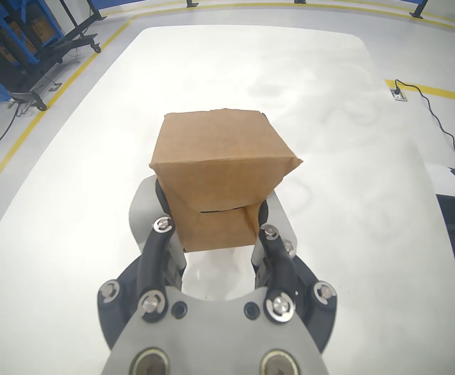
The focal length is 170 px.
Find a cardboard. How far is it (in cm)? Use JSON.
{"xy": [217, 163], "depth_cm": 8.5}
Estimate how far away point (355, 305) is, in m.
0.154
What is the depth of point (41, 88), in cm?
160.9
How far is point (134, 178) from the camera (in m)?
0.237
